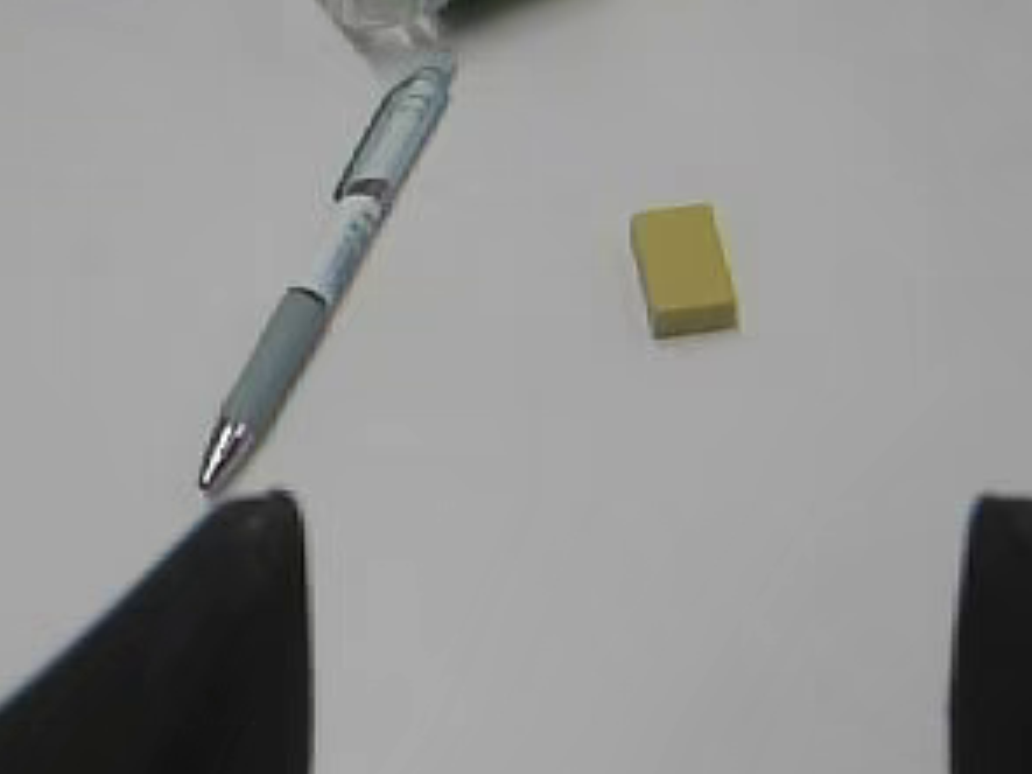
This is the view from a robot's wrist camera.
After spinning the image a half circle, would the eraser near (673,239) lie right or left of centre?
left

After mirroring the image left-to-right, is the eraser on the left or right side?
left

